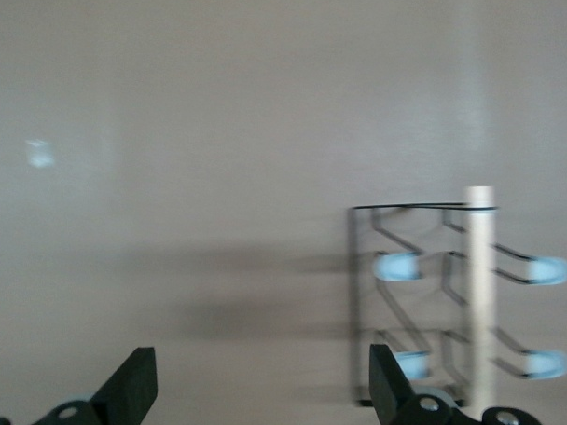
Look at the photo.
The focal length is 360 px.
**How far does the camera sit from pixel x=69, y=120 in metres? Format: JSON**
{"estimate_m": 0.437}

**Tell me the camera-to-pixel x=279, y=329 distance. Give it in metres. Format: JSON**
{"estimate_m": 0.422}

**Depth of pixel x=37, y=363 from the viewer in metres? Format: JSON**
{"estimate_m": 0.450}

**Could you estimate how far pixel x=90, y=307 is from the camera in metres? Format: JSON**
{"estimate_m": 0.442}

